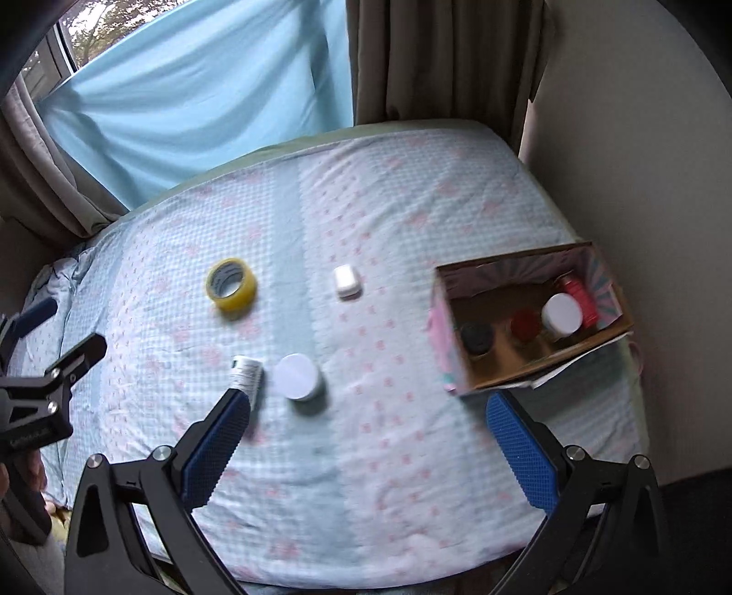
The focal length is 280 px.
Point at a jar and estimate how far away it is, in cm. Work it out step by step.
Pixel: (298, 370)
Edge pixels: (279, 360), (315, 397)
Size in the image = sqrt((315 - 279)^2 + (397 - 360)^2) = 52 px
Physical size: about 7.8 cm
Distance from the camera = focal length * physical size / size in the image = 280 * 7.8 / 52 = 42.0 cm
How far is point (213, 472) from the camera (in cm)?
7.2
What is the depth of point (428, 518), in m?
0.319
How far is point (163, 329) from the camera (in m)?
0.494
